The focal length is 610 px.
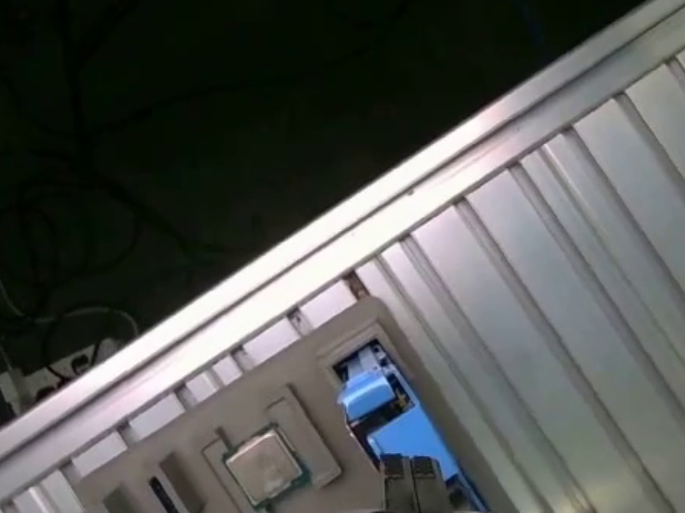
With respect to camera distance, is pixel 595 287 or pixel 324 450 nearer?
pixel 324 450

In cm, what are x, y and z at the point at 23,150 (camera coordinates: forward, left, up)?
(120.8, 62.3, 20.7)

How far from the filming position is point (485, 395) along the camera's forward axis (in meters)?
0.36

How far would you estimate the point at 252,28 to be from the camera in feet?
3.94

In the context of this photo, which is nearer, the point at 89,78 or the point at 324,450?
the point at 324,450

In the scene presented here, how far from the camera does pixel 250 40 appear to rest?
1.20 metres

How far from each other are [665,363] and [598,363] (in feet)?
0.14

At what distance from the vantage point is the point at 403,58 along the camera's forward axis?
1.20m

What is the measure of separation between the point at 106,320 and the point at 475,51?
904 mm

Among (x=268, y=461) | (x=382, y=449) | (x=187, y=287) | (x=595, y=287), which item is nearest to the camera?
(x=382, y=449)

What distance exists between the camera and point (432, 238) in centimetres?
36.0

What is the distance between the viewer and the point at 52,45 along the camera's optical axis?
3.959 feet

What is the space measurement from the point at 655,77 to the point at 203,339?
1.043ft

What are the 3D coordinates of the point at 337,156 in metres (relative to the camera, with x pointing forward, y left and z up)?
(1.194, 0.008, 0.196)

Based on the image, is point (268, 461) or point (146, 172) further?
point (146, 172)

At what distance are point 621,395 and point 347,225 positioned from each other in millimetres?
194

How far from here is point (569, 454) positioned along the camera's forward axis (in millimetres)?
355

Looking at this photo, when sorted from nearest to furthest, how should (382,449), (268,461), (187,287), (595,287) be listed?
(382,449)
(268,461)
(595,287)
(187,287)

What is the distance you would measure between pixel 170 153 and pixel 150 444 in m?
0.93

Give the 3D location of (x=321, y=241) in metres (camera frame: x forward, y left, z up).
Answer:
(0.362, 0.012, 0.009)

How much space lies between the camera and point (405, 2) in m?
1.20

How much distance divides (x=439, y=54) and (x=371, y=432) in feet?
3.67

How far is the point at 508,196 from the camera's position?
1.182 feet
